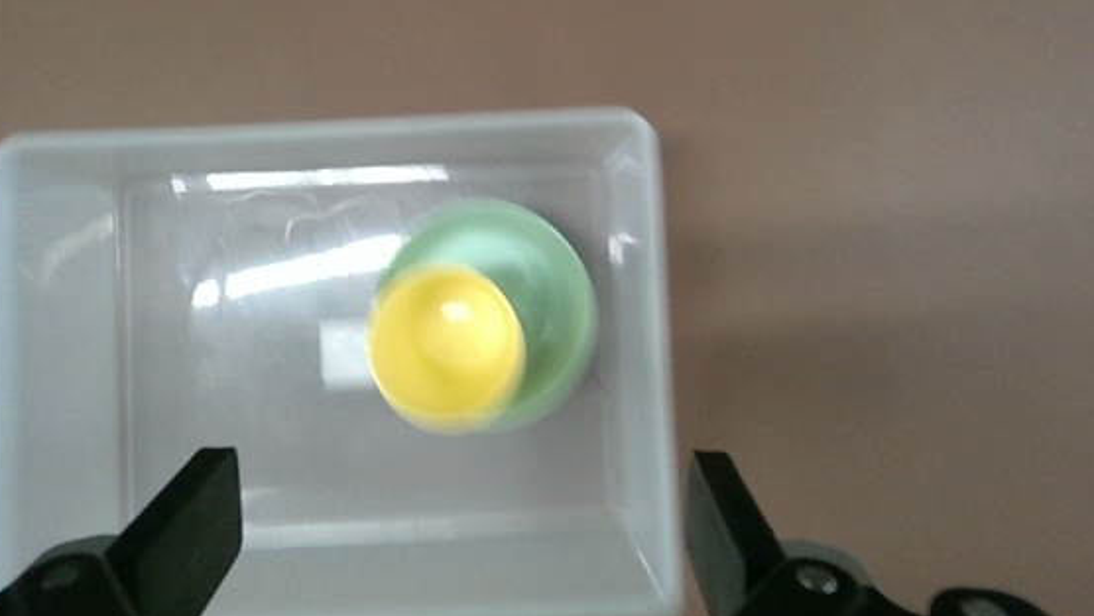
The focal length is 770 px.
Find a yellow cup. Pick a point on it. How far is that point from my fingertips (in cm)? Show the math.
Where the fingertips would meet: pixel (464, 497), depth ~ 16.4 cm
Yellow cup: pixel (447, 333), depth ~ 36.4 cm
Ahead = object depth - fingertip depth = 36.4 - 16.4 = 20.0 cm
Right of the fingertips ~ -2.0 cm
Down from the fingertips ~ -0.3 cm
Total distance = sqrt(ahead**2 + right**2 + down**2) = sqrt(20.0**2 + (-2.0)**2 + (-0.3)**2) = 20.1 cm
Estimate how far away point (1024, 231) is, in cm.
46.1
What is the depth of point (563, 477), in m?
0.45
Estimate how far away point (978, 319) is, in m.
0.46
